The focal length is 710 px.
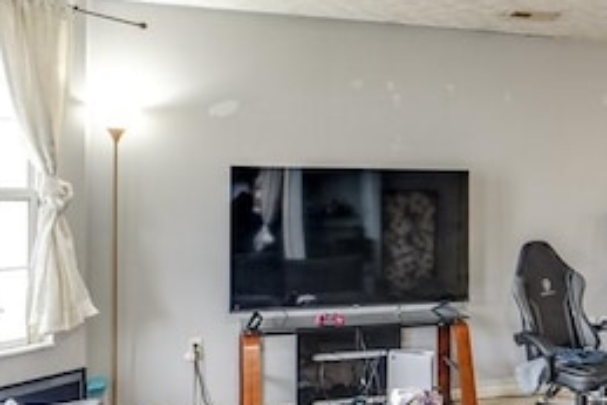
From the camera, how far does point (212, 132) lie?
14.3 ft

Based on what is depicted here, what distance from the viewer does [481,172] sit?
4.61m

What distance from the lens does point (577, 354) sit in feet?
12.9

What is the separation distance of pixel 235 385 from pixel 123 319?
75cm

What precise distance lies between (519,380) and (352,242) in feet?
4.32

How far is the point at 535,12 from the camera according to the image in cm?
401

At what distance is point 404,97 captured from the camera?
4523 mm

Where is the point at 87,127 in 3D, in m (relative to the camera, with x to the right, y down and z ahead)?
(-1.15, -0.43, 4.24)

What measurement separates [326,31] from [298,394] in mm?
2191

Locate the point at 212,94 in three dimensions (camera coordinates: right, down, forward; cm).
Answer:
(-51, -64, 436)

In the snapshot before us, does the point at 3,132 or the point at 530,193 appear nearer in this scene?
the point at 3,132

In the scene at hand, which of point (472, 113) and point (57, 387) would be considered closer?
point (57, 387)

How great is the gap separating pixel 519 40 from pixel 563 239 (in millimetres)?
1406

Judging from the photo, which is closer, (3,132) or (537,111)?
(3,132)

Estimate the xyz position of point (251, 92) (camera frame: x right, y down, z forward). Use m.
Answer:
(-0.28, -0.67, 4.39)

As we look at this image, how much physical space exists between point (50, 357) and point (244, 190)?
4.17 ft

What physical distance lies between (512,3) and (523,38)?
0.86m

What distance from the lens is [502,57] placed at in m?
4.62

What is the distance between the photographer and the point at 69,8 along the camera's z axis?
391 cm

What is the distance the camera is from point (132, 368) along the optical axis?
4358 mm

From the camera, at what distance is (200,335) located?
4398 mm
